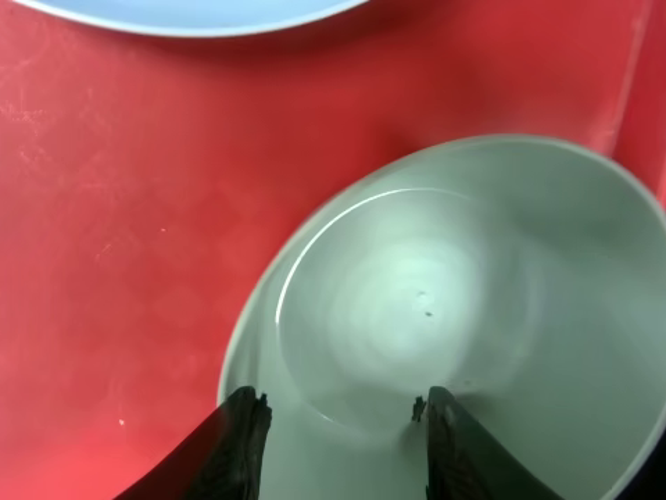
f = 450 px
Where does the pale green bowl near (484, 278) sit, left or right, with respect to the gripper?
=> right
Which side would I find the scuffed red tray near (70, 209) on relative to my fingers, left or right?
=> left
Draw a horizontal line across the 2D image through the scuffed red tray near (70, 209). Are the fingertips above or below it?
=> below
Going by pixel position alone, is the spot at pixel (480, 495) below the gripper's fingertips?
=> yes
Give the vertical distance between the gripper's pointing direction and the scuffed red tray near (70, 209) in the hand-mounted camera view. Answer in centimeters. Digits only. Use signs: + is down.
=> -3.1
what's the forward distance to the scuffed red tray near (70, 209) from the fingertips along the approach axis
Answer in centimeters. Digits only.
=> 3.9
